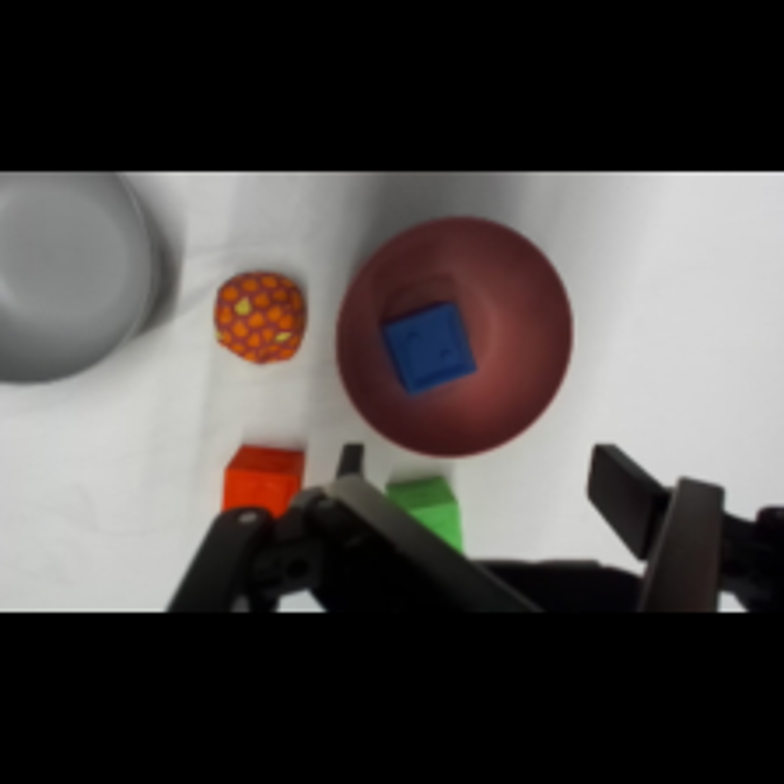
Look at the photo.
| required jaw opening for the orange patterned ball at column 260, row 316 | 5.9 cm |
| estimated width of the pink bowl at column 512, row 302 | 17.0 cm |
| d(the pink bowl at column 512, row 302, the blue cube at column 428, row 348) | 8.1 cm |
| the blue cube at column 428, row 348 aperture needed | 5.5 cm |
